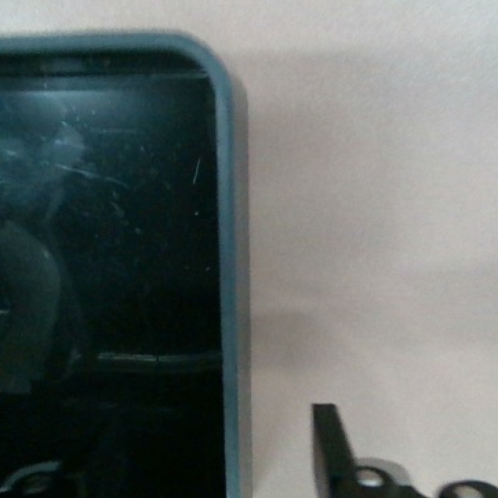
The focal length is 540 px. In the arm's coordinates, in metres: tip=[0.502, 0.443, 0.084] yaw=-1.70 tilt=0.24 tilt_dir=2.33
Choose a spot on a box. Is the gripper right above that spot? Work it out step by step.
Box: pixel (29, 211)
Where the gripper would land: (220, 416)
Error right in the picture ≈ -0.104 m
Error up in the picture ≈ 0.044 m
Picture right, in the arm's axes = (cos(yaw), sin(yaw)) = (cos(-1.70), sin(-1.70)) = (-0.129, -0.992)
Picture up, in the arm's axes = (-sin(yaw), cos(yaw)) = (0.992, -0.129)
Move = error right * picture right + error up * picture up = -0.104 * (-0.129, -0.992) + 0.044 * (0.992, -0.129) = (0.057, 0.097) m
Target = tip + move = (0.502, 0.443) + (0.057, 0.097) = (0.559, 0.540) m
Distance to move = sqrt(0.057^2 + 0.097^2) = 0.113 m
Lined up (within 0.02 m)? 0.113 >= 0.02, so no
